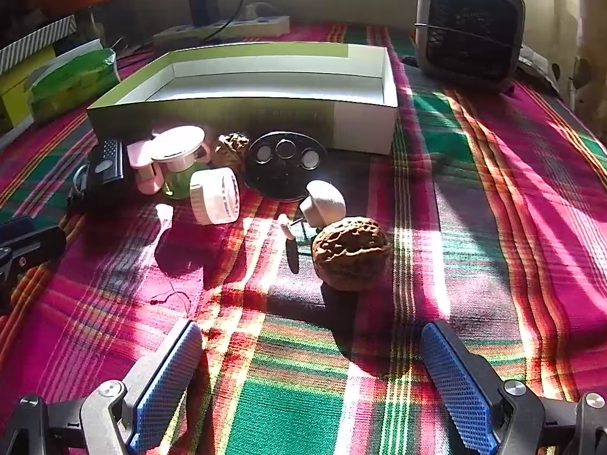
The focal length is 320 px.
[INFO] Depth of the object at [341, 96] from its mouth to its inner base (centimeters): 3.4 cm
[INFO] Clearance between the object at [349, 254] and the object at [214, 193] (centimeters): 5.0 cm
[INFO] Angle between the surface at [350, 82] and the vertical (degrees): 87 deg
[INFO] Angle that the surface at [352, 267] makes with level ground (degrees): 62 deg
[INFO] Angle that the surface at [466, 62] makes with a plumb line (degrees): 5 deg
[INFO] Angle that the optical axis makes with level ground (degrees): 47 deg
